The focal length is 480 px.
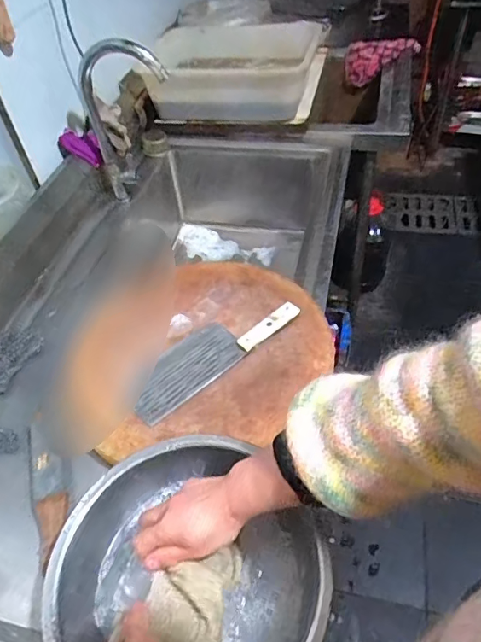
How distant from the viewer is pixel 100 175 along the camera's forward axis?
109.4 cm

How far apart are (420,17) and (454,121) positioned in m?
0.53

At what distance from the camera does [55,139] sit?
3.348 feet

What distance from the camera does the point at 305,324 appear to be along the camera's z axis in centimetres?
76.7

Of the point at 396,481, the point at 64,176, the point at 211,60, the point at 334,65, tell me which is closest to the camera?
the point at 396,481

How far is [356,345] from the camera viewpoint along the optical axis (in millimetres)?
1814

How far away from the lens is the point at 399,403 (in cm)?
35.6

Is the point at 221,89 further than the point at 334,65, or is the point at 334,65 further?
the point at 334,65

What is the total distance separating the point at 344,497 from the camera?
39.3 centimetres

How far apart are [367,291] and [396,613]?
3.568ft

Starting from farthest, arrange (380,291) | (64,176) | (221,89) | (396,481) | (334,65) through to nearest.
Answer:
1. (380,291)
2. (334,65)
3. (221,89)
4. (64,176)
5. (396,481)

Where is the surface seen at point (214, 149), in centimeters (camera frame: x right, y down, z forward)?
(-6.7, -44.0, 123.5)

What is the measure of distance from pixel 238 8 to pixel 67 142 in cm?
77.9

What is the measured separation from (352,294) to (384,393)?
1.56m

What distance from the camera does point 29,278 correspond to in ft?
3.09

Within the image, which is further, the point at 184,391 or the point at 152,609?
the point at 184,391

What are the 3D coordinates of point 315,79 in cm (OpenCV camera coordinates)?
(25.9, -82.8, 164.9)

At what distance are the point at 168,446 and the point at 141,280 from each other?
1.275 ft

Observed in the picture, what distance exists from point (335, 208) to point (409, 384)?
745 millimetres

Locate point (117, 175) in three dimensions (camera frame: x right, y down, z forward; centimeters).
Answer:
(-28.0, -33.0, 109.0)

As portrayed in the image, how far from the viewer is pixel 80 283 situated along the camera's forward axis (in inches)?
33.74

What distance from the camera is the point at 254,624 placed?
0.51m

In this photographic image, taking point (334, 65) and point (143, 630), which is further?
point (334, 65)
